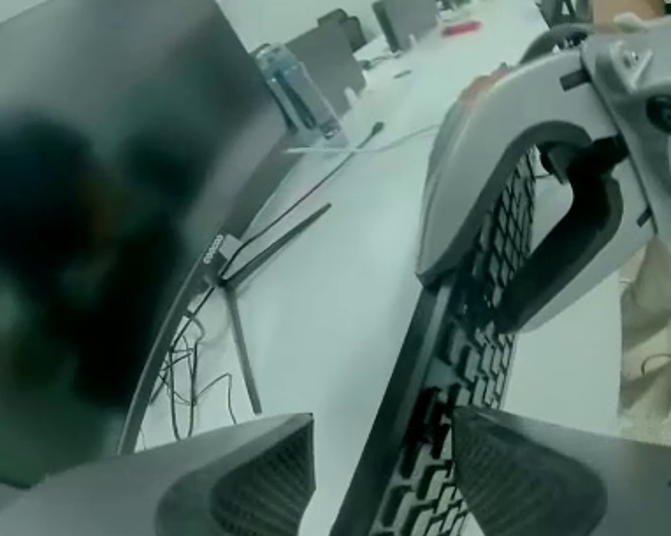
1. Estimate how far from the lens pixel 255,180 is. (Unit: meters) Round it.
roughly 0.40 meters
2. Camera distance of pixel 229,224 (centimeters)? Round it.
roughly 35 centimeters
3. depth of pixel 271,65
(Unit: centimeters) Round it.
roughly 44 centimeters
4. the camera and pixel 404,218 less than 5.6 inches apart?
no
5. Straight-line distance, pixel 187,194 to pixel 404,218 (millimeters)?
roughly 268 millimeters
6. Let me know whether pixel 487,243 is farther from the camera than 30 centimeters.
no
